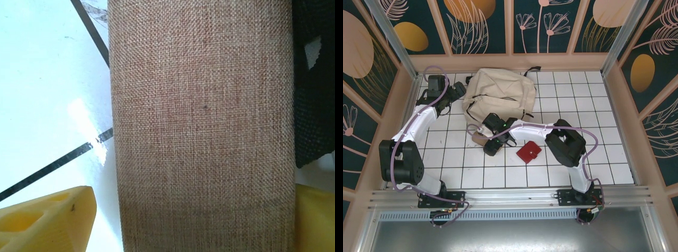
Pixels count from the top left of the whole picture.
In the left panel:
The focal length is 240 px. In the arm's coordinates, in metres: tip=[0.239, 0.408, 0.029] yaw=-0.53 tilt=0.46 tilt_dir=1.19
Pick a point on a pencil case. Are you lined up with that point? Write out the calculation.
Pencil case: pixel (200, 84)
Where the gripper would land: (187, 197)
Offset right in the image ≈ 0.006 m
Offset up in the image ≈ 0.042 m
Image right, in the arm's axes = (cos(yaw), sin(yaw)) = (cos(-0.53), sin(-0.53)) = (0.863, -0.506)
Image up, in the arm's axes = (-sin(yaw), cos(yaw)) = (0.506, 0.863)
Move = offset right × image right + offset up × image up = 0.006 × (0.863, -0.506) + 0.042 × (0.506, 0.863) = (0.026, 0.033) m
Goal = tip + move = (0.239, 0.408) + (0.026, 0.033) = (0.265, 0.441) m
Length of the move = √(0.026² + 0.033²) = 0.042 m
Lined up (within 0.02 m)? 0.042 ≥ 0.02, so no
